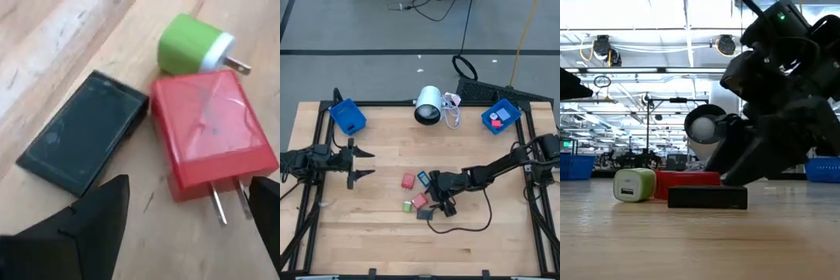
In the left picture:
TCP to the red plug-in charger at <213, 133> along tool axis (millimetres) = 10
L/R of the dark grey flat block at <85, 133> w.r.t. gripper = left
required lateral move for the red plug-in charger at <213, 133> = right
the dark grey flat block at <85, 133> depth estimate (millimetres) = 117
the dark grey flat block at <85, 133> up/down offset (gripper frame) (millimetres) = up 18
